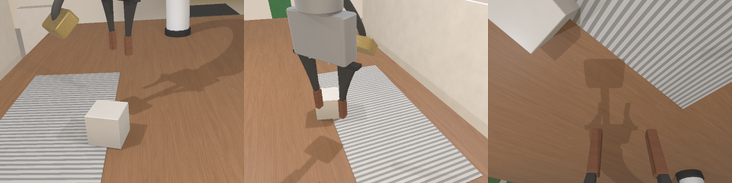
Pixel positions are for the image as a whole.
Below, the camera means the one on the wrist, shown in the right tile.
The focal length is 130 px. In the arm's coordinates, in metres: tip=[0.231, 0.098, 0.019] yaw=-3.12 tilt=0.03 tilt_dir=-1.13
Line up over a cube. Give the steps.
Cube: pixel (531, 19)
Going straight down, the gripper lands at: (620, 73)
Error right in the picture: about -0.081 m
Error up in the picture: about 0.090 m
Picture right, in the arm's axes = (cos(yaw), sin(yaw)) = (cos(-3.12), sin(-3.12)) = (-1.000, -0.022)
Picture up, in the arm's axes = (-sin(yaw), cos(yaw)) = (0.022, -1.000)
Move = error right * picture right + error up * picture up = -0.081 * (-1.000, -0.022) + 0.090 * (0.022, -1.000) = (0.083, -0.088) m
Target = tip + move = (0.231, 0.098) + (0.083, -0.088) = (0.314, 0.010) m
Length of the move = sqrt(0.083^2 + (-0.088)^2) = 0.121 m
Lined up to begin with (within 0.02 m)? 0.121 >= 0.02, so no
